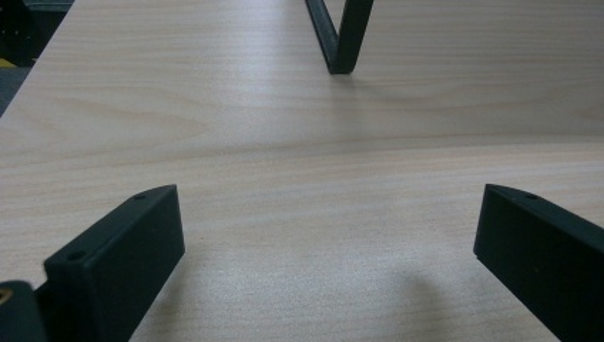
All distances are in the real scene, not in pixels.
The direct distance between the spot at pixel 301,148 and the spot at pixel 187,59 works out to 7.5 centimeters.
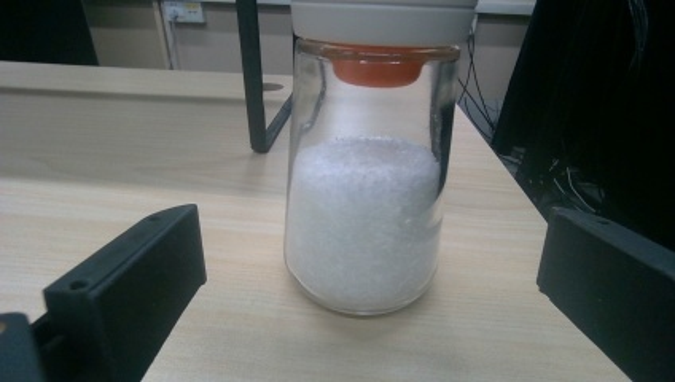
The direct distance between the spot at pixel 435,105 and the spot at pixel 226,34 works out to 162.0 centimeters.
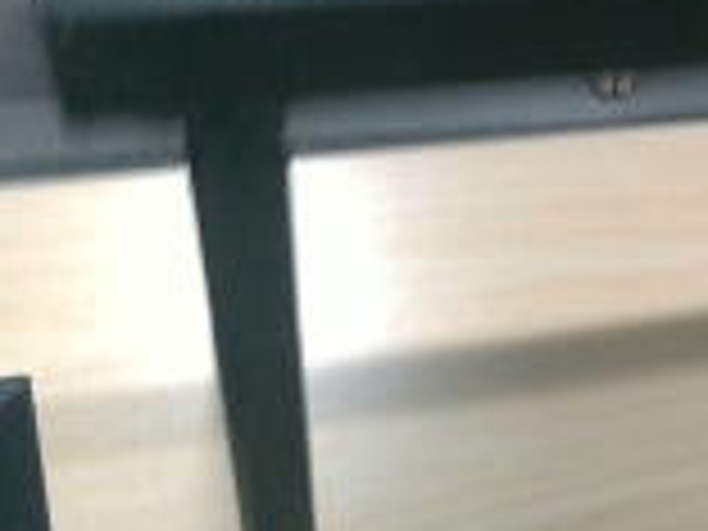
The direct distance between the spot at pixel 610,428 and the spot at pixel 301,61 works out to 28.7 centimeters.
